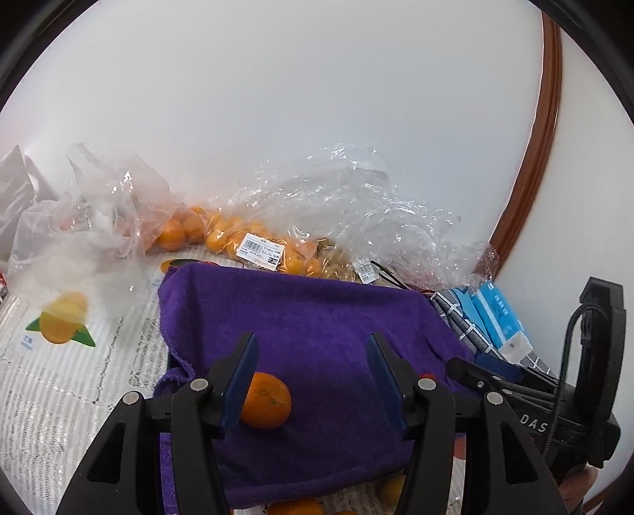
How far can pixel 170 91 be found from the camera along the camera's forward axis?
0.243m

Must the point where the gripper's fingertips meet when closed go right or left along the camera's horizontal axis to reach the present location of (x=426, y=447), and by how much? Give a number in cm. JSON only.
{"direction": "right", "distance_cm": 3.0}

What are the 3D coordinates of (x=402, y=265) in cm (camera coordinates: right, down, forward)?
(15.8, -1.7, 41.3)

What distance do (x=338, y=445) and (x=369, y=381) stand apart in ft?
0.258

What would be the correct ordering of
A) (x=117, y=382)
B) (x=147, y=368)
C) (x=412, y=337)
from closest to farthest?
(x=117, y=382)
(x=147, y=368)
(x=412, y=337)

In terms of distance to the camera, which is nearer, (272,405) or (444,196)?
(272,405)

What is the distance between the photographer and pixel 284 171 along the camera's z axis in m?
0.363

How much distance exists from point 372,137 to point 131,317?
43.5 cm

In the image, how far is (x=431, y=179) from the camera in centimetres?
44.0

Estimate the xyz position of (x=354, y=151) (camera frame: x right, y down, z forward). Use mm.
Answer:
(71, -212, 377)

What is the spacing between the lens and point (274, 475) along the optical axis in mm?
120

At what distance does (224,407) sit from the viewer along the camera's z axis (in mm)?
66

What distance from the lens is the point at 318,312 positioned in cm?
28.3

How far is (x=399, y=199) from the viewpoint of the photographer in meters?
0.425

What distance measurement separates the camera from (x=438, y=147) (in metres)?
0.401

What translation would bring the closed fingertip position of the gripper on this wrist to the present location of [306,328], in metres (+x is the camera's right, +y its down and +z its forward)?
(-0.007, 0.022, 0.125)

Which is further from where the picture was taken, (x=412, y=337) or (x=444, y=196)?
(x=444, y=196)

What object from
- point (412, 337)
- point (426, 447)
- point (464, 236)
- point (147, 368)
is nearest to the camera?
point (426, 447)

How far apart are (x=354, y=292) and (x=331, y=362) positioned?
110mm

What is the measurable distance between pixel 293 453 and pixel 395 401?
0.113 metres

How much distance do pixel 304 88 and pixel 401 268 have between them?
0.340m

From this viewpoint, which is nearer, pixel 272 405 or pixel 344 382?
pixel 272 405

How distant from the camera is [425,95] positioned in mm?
333

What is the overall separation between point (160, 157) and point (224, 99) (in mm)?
135

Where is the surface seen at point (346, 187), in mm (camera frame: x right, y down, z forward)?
(56, -147, 392)

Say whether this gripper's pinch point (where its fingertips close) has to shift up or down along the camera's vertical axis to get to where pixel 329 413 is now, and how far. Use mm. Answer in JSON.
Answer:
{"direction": "down", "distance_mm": 79}

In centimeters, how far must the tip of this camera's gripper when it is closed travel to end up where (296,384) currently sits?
8.5
